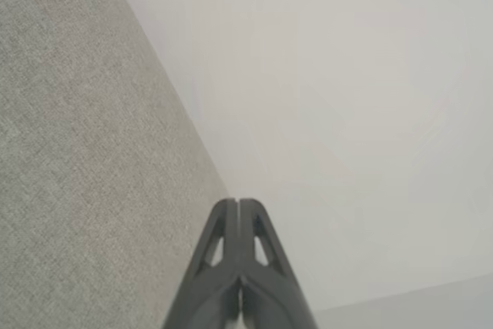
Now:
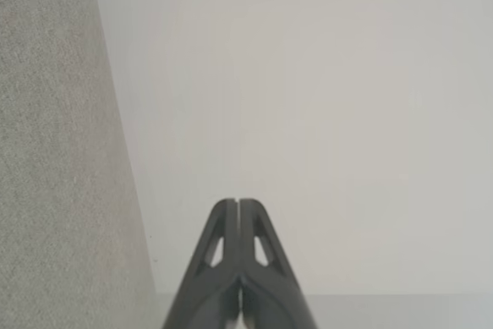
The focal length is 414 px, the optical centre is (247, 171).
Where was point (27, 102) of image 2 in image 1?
[131, 175]
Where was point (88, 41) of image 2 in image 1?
[166, 107]
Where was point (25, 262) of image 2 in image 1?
[165, 308]
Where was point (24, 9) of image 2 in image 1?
[108, 102]
